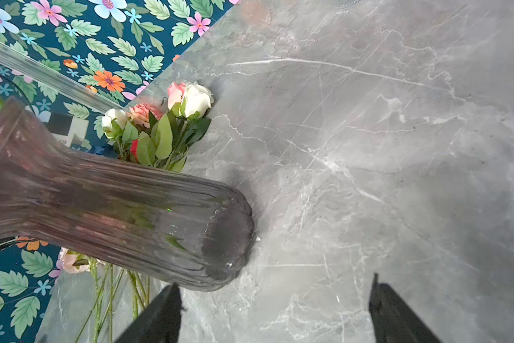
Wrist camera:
Question: If you read the photo like a line of English text, does the vase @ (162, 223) come after or before the middle?
Answer: before

Question: For an observer way out past the white rosebud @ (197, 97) and the vase, facing the camera, which would be the foreground object, the white rosebud or the vase?
Answer: the white rosebud

Question: Is the sign of range_to(the vase) minus range_to(the white rosebud) positive or negative?
Answer: negative

Question: If this photo were printed and then turned round through a half circle, which side would the vase be on, right or left?
Answer: right

Question: Cropping in from just one edge, from which edge, bottom or top, would the vase survive longer than the white rosebud?
Answer: top

Question: If I nudge the white rosebud horizontally to decrease its separation from the gripper, does it move left or right?
Answer: right

